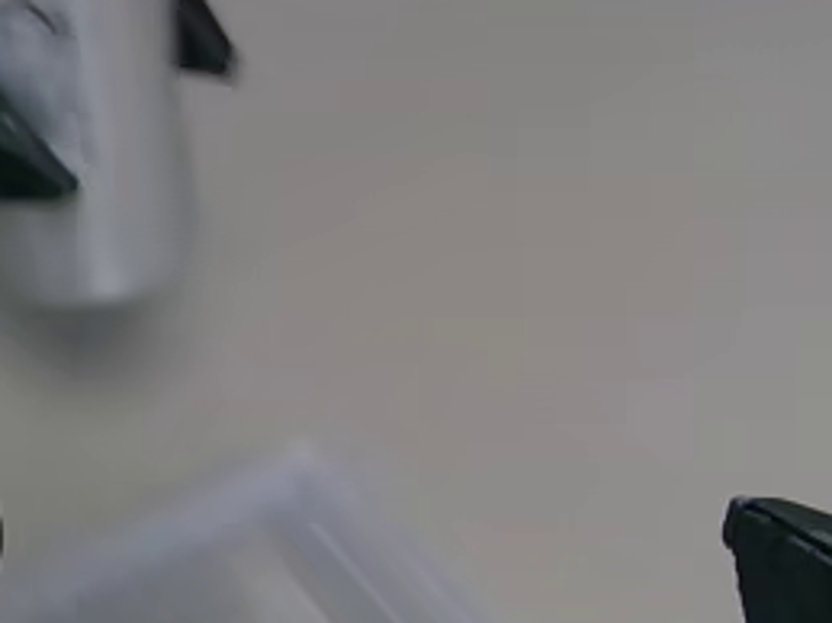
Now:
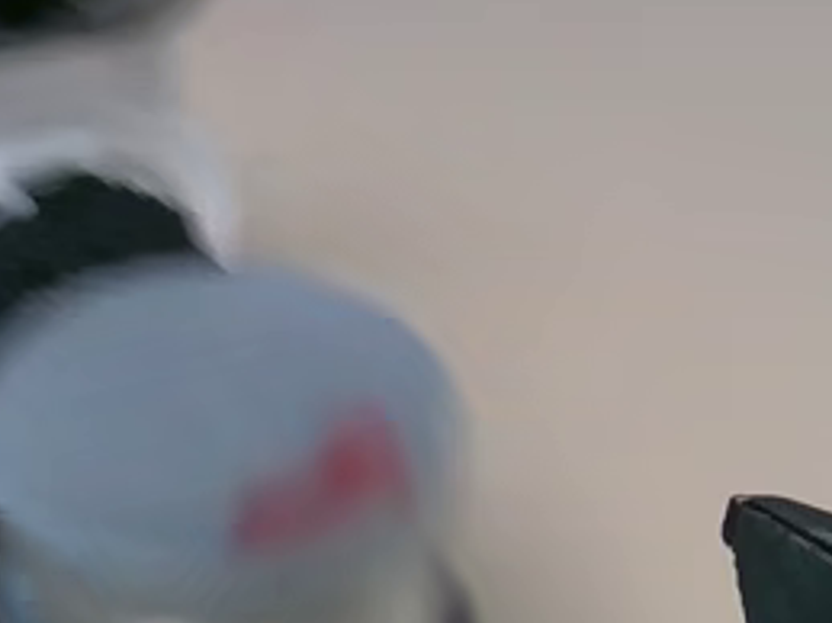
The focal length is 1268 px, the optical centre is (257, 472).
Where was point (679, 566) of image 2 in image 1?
[258, 266]
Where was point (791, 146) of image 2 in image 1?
out of view
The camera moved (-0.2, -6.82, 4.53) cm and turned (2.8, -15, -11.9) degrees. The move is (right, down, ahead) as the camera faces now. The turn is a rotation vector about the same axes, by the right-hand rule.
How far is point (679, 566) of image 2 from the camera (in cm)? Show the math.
Match in image 1: (258, 266)
Lens distortion: small
Corrected for the turn = (258, 266) rotated by (-2.8, 15, 11.9) degrees = (633, 362)
Shift in y = 362 − 566 = -204 px
Pixels from centre = 362 − 472 = -110 px
Depth = (focal length × move down − pixels from centre × move ahead) / shift = (1268 × (-6.82) − (-110) × 4.53) / (-204) = (-8647.76 − (-498.3)) / (-204) = -8149.46 / (-204) = 39.9 cm
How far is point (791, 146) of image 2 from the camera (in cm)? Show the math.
Match in image 1: out of view, so can't triangulate
Depth ≈ 56.6 cm
